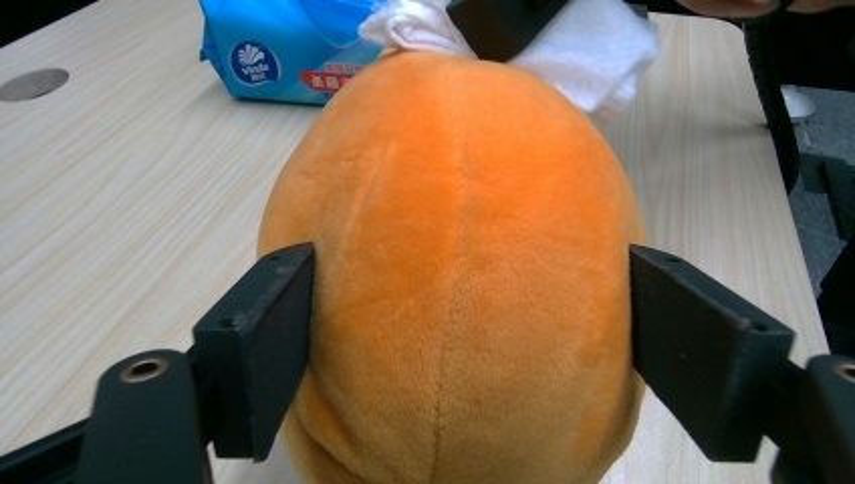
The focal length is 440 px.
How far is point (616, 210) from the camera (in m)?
0.09
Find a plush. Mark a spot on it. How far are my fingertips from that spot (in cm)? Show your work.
Where the fingertips would meet: pixel (464, 271), depth ≈ 11.4 cm
Plush: pixel (452, 188), depth ≈ 7.7 cm
Forward = object depth - fingertip depth = 7.7 - 11.4 = -3.7 cm
Right of the fingertips ≈ -0.5 cm
Down from the fingertips ≈ -1.7 cm
Straight-line distance = sqrt(forward^2 + right^2 + down^2) = sqrt((-3.7)^2 + (-0.5)^2 + (-1.7)^2) = 4.1 cm
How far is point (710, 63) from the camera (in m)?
0.32
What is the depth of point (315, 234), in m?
0.09
